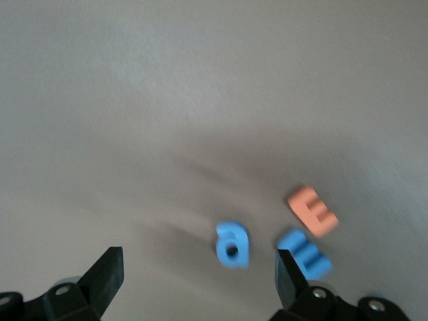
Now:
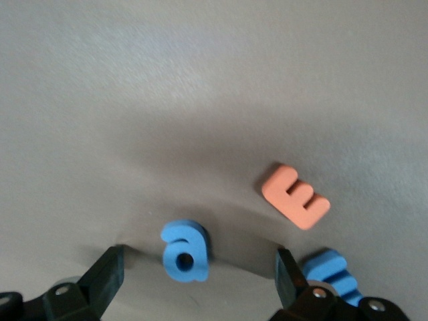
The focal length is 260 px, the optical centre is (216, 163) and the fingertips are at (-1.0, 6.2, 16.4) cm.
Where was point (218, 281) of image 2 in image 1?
[255, 270]
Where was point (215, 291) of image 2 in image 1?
[252, 278]
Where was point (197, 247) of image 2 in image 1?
[241, 243]
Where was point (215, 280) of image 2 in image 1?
[253, 269]
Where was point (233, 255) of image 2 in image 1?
[266, 251]
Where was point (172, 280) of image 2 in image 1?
[222, 266]
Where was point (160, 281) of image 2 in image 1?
[213, 265]
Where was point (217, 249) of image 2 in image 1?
[255, 246]
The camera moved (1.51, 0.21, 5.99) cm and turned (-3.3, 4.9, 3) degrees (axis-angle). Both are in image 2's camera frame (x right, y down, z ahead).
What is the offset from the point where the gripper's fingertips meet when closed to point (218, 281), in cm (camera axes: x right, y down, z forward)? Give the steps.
Same point in image 1: (255, 270)
Lens distortion: small
Corrected for the turn = (255, 270) rotated by (3.3, -4.9, -3) degrees = (237, 250)
Disparity in y = 250 - 281 = -31 px
Pixels from centre = 250 - 163 = 87 px
Depth = (focal length · move down - pixels from centre · move ahead) / disparity = (260 · 0.21 - 87 · 5.99) / (-31) = (54.6 - 521.13) / (-31) = -466.53 / (-31) = 15.0 cm
Right of the camera = (x - centre x) · depth / focal length = (218 - 216) · 15.0 / 260 = 0.1 cm
Down from the camera = (y - centre y) · depth / focal length = (281 - 163) · 15.0 / 260 = 6.8 cm
From the fingertips = (right, down, depth) - fingertips = (0.1, 6.8, 15.0) - (-1.0, 6.2, 16.4) = (1.1, 0.6, -1.4) cm
Between the fingers? yes
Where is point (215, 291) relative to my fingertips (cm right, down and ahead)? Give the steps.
Same point in image 1: (252, 278)
Lens distortion: small
Corrected for the turn = (252, 278) rotated by (3.3, -4.9, -3) degrees = (234, 258)
Disparity in y = 258 - 291 = -33 px
Pixels from centre = 258 - 163 = 95 px
Depth = (focal length · move down - pixels from centre · move ahead) / disparity = (260 · 0.21 - 95 · 5.99) / (-33) = (54.6 - 569.05) / (-33) = -514.45 / (-33) = 15.6 cm
Right of the camera = (x - centre x) · depth / focal length = (215 - 216) · 15.6 / 260 = -0.1 cm
Down from the camera = (y - centre y) · depth / focal length = (291 - 163) · 15.6 / 260 = 7.7 cm
From the fingertips = (right, down, depth) - fingertips = (-0.1, 7.7, 15.6) - (-1.0, 6.2, 16.4) = (0.9, 1.5, -0.8) cm
Between the fingers? maybe
